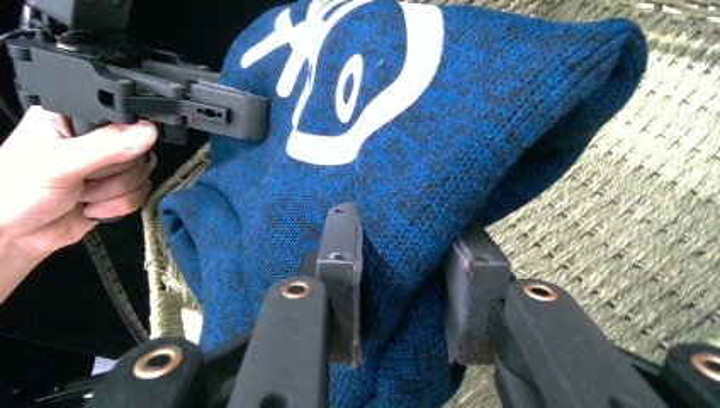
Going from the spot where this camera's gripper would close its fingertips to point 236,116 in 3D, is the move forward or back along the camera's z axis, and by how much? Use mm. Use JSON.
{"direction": "forward", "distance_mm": 84}

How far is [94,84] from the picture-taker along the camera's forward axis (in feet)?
0.586

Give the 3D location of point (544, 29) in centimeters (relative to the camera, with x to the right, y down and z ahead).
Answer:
(3.7, -3.5, 7.3)

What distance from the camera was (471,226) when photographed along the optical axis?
85 mm

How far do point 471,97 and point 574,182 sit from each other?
0.198 meters

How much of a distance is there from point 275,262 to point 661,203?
0.215 meters

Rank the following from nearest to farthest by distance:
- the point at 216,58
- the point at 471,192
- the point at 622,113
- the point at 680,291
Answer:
1. the point at 471,192
2. the point at 680,291
3. the point at 622,113
4. the point at 216,58

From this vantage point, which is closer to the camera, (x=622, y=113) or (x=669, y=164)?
(x=669, y=164)

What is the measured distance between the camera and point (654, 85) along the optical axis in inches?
9.63

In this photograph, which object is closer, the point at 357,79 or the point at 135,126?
the point at 357,79

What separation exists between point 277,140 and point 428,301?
13.0 cm

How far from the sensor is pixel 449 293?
81 mm

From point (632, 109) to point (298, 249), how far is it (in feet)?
0.820

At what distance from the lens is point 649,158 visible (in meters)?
0.222

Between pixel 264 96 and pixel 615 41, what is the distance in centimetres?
16.9

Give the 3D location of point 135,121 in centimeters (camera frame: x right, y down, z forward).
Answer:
(-11.5, -4.2, 18.8)

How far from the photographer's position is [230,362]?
0.060 m

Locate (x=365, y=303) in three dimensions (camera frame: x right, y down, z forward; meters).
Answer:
(0.001, 0.022, 0.083)

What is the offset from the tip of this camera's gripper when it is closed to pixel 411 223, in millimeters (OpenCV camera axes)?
(2, -2, -35)

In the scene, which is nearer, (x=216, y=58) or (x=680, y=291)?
(x=680, y=291)

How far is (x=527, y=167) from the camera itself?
9.1cm

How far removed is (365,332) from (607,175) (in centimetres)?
21.6

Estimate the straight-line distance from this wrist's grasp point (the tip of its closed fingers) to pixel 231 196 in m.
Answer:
0.105

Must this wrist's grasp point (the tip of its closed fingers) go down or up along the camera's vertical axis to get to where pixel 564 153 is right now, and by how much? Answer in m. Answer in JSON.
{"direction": "up", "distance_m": 0.019}

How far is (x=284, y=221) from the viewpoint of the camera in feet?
0.406

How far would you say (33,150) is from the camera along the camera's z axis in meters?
0.208

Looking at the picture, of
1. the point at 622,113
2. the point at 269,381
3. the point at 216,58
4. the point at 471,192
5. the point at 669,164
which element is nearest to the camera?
the point at 269,381
